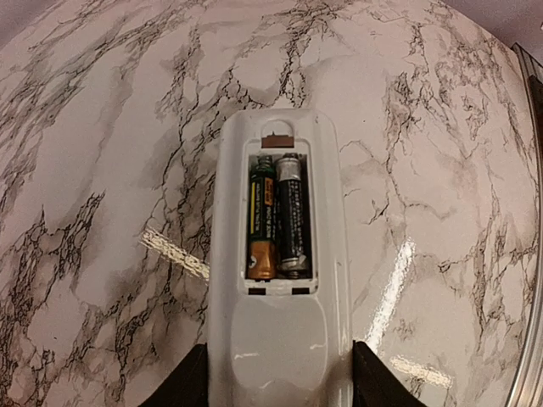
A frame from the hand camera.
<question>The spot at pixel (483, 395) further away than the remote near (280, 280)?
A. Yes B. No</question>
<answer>A.</answer>
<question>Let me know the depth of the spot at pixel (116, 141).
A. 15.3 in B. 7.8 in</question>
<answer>B.</answer>
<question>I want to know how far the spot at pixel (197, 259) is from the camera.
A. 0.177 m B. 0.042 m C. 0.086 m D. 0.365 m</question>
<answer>A.</answer>
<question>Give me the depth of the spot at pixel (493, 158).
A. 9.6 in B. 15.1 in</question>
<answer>A.</answer>
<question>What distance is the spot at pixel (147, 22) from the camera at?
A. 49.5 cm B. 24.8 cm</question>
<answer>B.</answer>
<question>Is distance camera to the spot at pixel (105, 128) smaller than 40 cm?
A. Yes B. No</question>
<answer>A.</answer>
